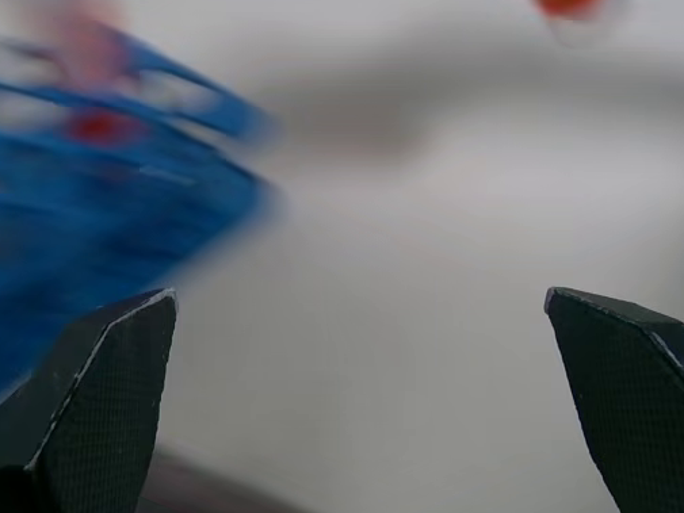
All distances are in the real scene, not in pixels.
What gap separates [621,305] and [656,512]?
30 millimetres

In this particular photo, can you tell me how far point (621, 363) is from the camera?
3.15 inches

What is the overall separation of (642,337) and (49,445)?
0.075 meters

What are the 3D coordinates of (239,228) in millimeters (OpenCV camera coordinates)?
(-44, -12, 231)

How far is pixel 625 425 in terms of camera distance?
0.078m

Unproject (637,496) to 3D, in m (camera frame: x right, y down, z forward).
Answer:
(0.041, 0.033, 0.075)

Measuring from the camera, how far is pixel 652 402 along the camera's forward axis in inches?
2.85

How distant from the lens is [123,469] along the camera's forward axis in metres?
0.072

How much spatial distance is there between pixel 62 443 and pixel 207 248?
164 millimetres

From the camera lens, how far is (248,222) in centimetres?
23.3

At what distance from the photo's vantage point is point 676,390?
2.66 inches

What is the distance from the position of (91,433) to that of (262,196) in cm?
18.4

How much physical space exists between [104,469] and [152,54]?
213 mm

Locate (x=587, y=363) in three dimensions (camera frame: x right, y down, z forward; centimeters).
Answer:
(4.0, 1.8, 9.0)

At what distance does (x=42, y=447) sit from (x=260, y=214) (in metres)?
0.187

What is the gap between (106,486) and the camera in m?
0.066

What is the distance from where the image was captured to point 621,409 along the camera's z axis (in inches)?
3.14

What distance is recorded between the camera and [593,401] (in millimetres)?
87
